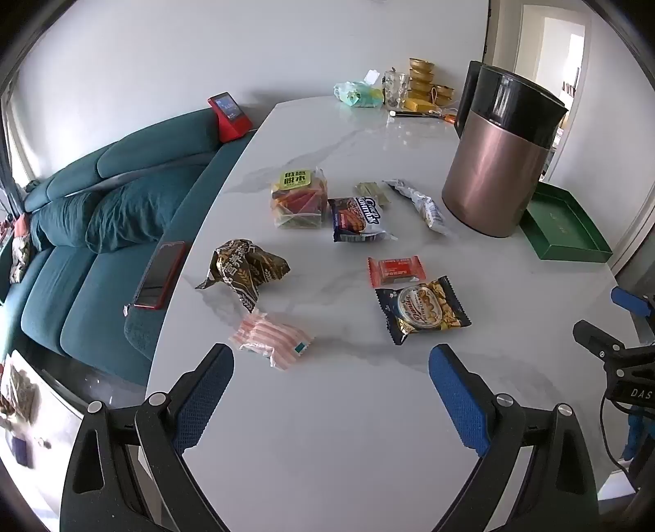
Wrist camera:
The Euclidean distance from the pink striped packet at (x=268, y=341) to the spot at pixel (x=349, y=374) measures 0.078m.
Relative to the camera, the spot at pixel (x=312, y=146) sits at a depth of 0.485m.
The pink striped packet at (x=268, y=341) appears at a camera distance of 0.209m.
The estimated distance from the spot at pixel (x=361, y=175) to the spot at pixel (x=312, y=146) is 0.157m.
The z-distance from the camera to the spot at pixel (x=349, y=374) is 0.213m.
The range from the camera to the spot at pixel (x=467, y=193) is 0.308m.
Relative to the camera, the spot at pixel (x=361, y=175) sits at a depth of 0.408m.
